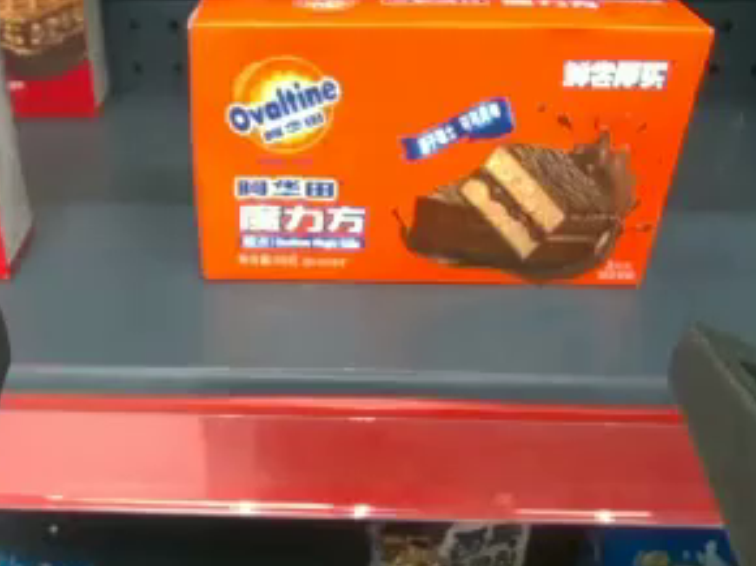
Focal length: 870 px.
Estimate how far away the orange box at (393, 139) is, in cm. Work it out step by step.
True size ≈ 16.6 cm
Edge pixels: (193, 138), (678, 142)
Size in the image = √((678 - 193)² + (142 - 138)²) = 485 px
Distance = focal length × true size / size in the image = 870 × 16.6 / 485 = 29.8 cm
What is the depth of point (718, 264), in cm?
34.8
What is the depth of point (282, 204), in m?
0.313
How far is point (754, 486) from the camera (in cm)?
10.7
